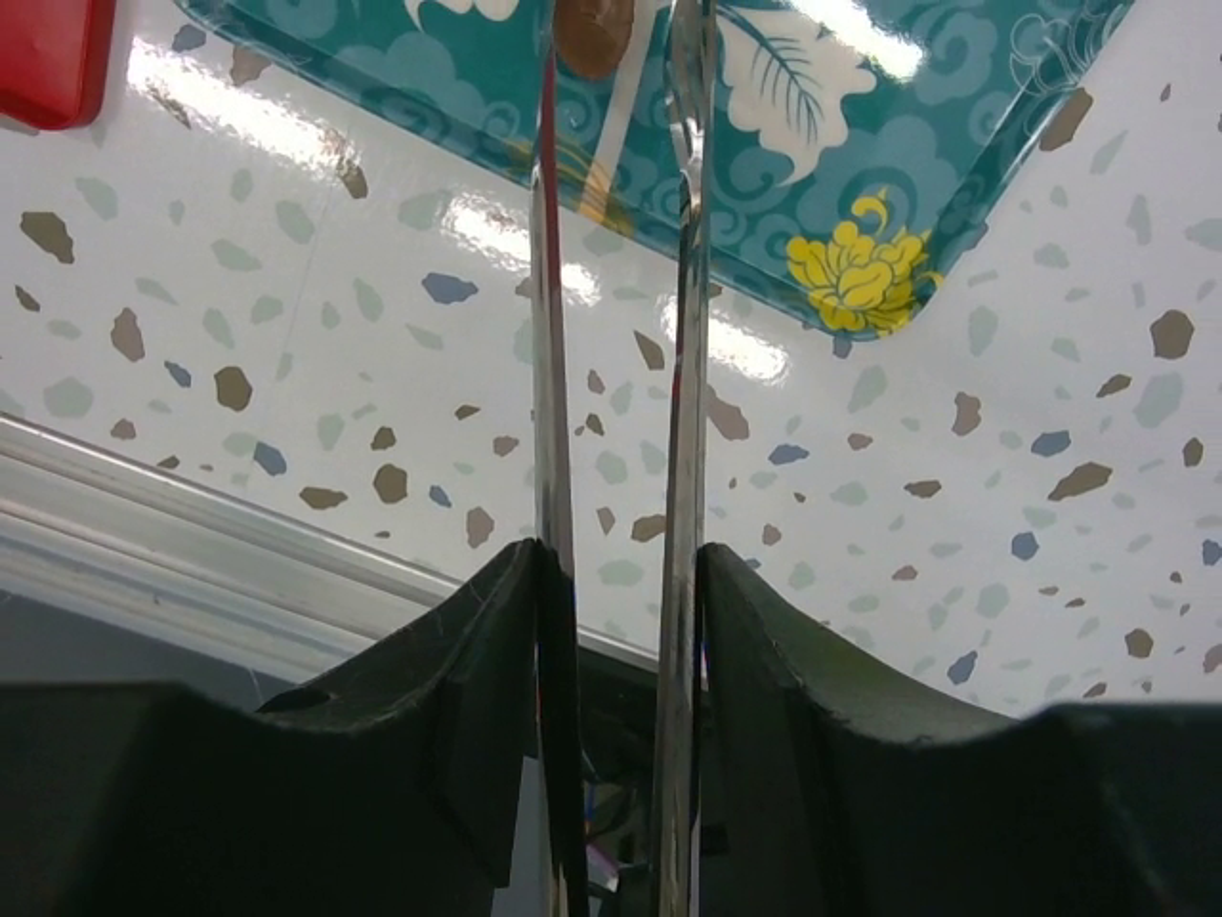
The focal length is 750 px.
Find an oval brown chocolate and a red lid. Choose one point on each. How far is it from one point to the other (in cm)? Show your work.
Oval brown chocolate: at (583, 42), depth ≈ 22.8 cm
Red lid: at (52, 39), depth ≈ 23.2 cm
Offset across the image ≈ 16.6 cm
Depth offset = 23.2 − 22.8 = 0.4 cm
Straight-line distance = √(offset across the image² + depth offset²) = √(16.6² + 0.4²) = 16.6 cm
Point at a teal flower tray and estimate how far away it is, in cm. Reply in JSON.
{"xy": [875, 123], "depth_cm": 24.6}
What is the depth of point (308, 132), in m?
0.249
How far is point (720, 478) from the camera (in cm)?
31.6
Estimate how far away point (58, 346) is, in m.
0.283
